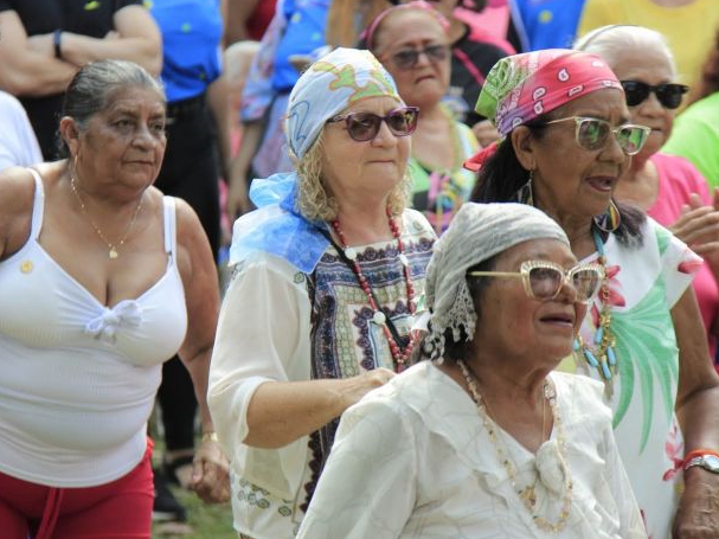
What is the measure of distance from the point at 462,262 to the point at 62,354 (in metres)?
2.59

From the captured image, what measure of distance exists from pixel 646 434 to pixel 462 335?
51.3 inches

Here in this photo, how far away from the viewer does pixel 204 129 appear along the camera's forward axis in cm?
1641

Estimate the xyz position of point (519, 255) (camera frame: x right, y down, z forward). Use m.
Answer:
(0.34, -0.03, 7.50)

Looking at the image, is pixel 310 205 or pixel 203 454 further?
pixel 203 454

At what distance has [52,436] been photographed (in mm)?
9892

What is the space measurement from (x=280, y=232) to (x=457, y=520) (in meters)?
2.04

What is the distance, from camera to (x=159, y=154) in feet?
33.8

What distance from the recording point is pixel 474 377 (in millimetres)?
7586

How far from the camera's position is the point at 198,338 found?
1102 cm

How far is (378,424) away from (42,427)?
2.78 metres

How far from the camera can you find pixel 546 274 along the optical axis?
24.5ft

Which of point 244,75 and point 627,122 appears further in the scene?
point 244,75

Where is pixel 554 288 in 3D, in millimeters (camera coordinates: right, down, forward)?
(408, 40, 7464)

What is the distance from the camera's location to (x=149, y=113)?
10.3 m

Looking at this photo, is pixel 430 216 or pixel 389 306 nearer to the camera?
pixel 389 306

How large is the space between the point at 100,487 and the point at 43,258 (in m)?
0.70

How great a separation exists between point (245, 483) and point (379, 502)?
2.14 metres

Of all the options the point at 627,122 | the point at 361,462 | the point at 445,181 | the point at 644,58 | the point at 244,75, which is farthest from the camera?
the point at 244,75

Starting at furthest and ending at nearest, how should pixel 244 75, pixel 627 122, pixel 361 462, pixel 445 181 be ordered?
pixel 244 75
pixel 445 181
pixel 627 122
pixel 361 462

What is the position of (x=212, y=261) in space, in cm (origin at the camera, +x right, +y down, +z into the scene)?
(-44, -3, 1084)

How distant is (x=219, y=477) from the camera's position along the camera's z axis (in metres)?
10.9

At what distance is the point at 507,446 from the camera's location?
7.44m
